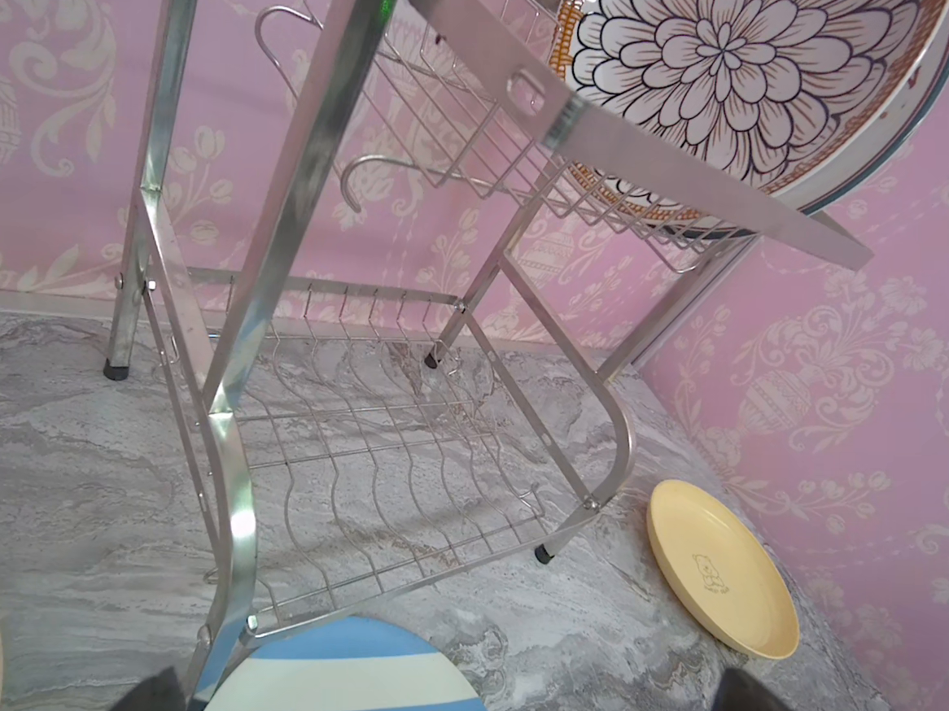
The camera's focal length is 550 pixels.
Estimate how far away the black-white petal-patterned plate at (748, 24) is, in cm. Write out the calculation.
Real size ≈ 19.6 cm
Edge pixels: (553, 50), (924, 50)
Size in pixels = 924 - 553 = 371 px
Distance from the camera = focal length · real size / size in pixels = 550 · 19.6 / 371 = 29.1 cm
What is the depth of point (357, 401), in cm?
51.7
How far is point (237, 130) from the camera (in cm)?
41.4
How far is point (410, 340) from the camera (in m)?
0.626
